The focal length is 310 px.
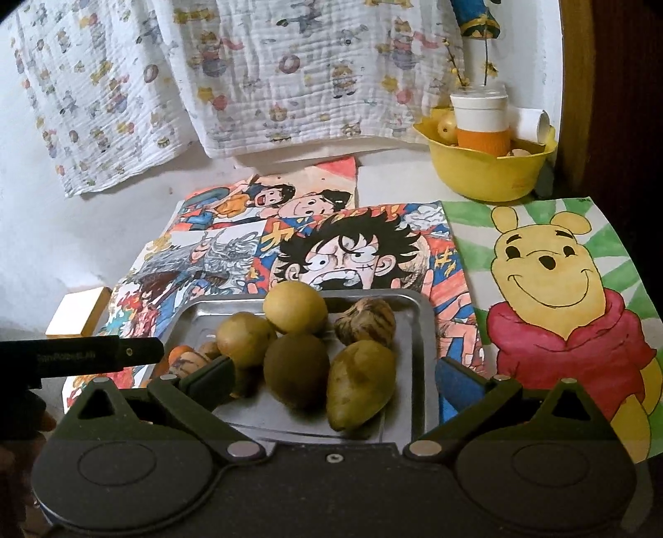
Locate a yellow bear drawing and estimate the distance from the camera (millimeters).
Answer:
[555, 290], 275 millimeters

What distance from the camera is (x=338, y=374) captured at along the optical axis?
0.708 ft

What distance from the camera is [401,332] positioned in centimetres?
28.5

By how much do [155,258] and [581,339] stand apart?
0.594m

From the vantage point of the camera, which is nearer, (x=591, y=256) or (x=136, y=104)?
(x=591, y=256)

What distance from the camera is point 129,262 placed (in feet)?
2.646

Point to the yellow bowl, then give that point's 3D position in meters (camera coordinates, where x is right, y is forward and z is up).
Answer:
[489,174], at (0.193, 0.337, 0.138)

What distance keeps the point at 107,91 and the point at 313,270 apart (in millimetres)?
586

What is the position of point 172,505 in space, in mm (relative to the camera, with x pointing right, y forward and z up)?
(-27, 36, -36)

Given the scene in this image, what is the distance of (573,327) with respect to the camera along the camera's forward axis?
241mm

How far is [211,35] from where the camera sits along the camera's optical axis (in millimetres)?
342

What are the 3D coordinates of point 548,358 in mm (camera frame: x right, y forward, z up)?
(195, 230, -67)

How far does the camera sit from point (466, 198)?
416 millimetres

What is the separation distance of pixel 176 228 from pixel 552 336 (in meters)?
0.592

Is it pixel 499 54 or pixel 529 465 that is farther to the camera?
pixel 499 54

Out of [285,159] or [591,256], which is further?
[285,159]

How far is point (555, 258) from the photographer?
0.302 metres

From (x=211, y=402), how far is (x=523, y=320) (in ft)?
0.916

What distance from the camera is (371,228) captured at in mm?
402
